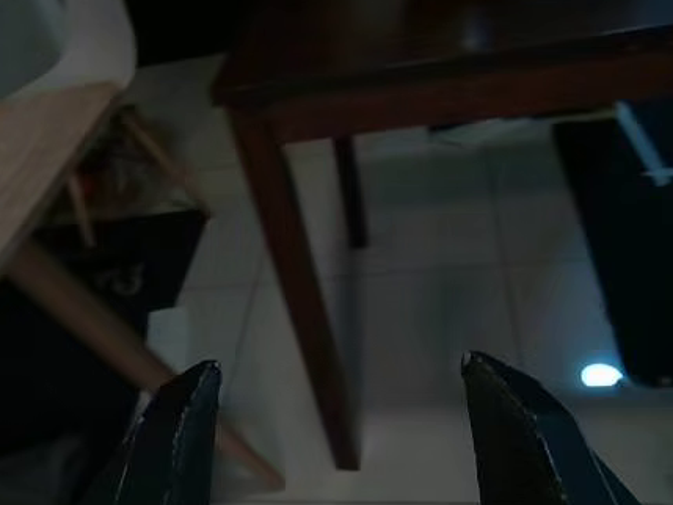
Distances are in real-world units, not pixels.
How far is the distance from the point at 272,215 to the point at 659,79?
14.44 inches

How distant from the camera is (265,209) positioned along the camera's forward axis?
675 millimetres

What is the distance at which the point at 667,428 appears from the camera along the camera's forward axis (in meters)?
0.916

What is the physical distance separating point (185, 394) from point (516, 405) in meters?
0.048

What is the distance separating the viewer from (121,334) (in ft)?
2.297

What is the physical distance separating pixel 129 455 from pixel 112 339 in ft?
2.143

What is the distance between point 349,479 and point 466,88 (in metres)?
0.614

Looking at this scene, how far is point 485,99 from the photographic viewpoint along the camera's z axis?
562mm

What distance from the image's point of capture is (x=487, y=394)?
0.336 ft

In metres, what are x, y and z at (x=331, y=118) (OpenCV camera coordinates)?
(-0.005, -0.121, 0.592)

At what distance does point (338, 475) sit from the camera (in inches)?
37.21

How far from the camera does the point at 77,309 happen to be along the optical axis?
25.13 inches

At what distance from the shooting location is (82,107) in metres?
0.556

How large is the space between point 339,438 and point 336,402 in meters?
0.079

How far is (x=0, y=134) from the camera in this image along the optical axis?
1.785 feet

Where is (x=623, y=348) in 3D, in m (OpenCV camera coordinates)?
(0.455, 0.155, 1.042)

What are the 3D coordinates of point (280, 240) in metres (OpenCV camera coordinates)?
(-0.062, -0.012, 0.700)
